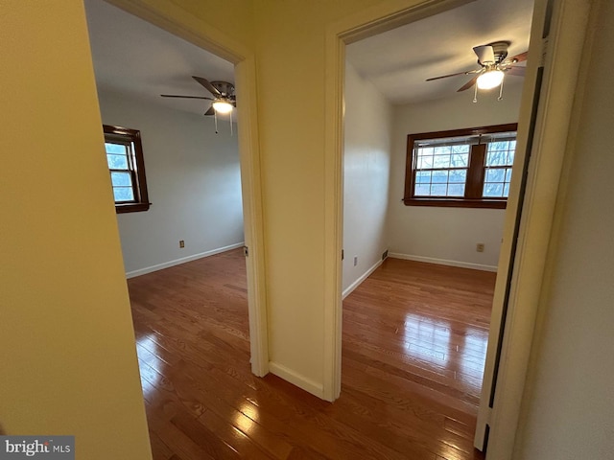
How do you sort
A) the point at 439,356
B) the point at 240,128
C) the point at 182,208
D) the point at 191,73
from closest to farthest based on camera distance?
the point at 240,128, the point at 439,356, the point at 191,73, the point at 182,208

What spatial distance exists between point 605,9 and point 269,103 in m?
1.29

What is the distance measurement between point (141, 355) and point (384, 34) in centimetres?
323

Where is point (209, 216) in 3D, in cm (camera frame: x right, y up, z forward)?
(-187, 27, 473)

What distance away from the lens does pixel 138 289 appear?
3.21m

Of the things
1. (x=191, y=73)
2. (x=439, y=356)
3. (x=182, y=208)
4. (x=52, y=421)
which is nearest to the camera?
(x=52, y=421)

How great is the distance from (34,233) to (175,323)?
2.29 meters

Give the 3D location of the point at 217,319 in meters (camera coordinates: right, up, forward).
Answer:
(-0.91, -0.91, 2.49)

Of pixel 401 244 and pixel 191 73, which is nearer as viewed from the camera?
pixel 191 73

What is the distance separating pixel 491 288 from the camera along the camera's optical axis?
3064mm

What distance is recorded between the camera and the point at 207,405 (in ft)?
5.01

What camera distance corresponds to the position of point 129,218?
141 inches

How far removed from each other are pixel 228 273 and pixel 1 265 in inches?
137

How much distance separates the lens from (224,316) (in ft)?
8.36

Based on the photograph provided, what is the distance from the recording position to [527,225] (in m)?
0.92

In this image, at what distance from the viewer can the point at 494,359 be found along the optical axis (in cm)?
114

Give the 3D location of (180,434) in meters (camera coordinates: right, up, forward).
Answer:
(-0.69, -1.12, 1.35)

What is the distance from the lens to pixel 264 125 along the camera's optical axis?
1458 millimetres

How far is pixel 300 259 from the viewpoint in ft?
4.91

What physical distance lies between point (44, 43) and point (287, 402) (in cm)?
183

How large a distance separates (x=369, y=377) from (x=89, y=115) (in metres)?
1.98

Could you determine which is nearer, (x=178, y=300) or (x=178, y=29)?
(x=178, y=29)
